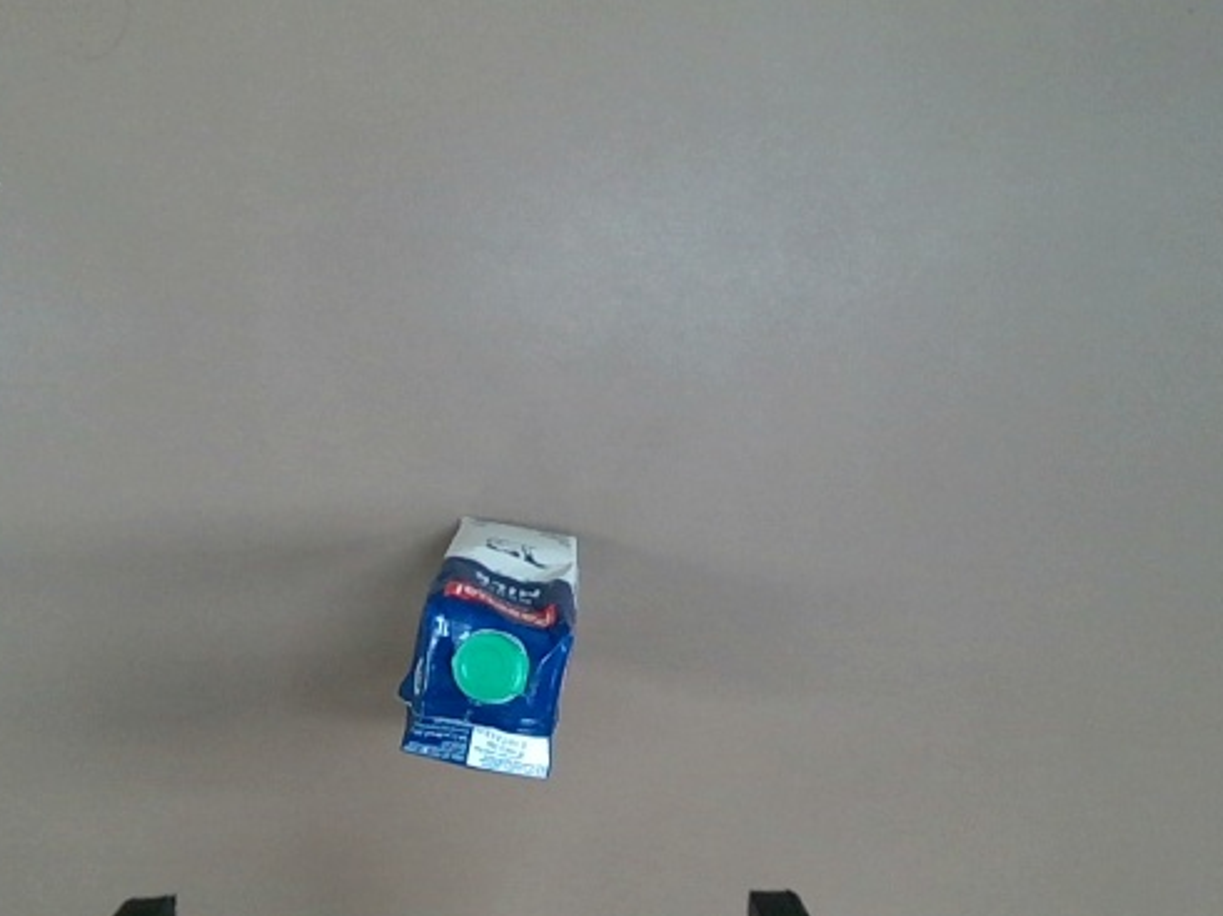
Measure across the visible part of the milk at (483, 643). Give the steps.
Actual size ≈ 7.0 cm
Opposite edges: (418, 632), (568, 659)
Size in the image = sqrt((568 - 418)^2 + (659 - 632)^2) = 152 px
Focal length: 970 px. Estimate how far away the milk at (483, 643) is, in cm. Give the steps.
Depth = focal length * actual size / size in the image = 970 * 7.0 / 152 = 44.7 cm
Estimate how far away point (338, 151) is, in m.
0.59
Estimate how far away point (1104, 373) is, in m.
0.61
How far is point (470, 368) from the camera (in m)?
0.61
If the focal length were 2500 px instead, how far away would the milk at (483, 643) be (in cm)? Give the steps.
Depth = focal length * actual size / size in the image = 2500 * 7.0 / 152 = 115.1 cm
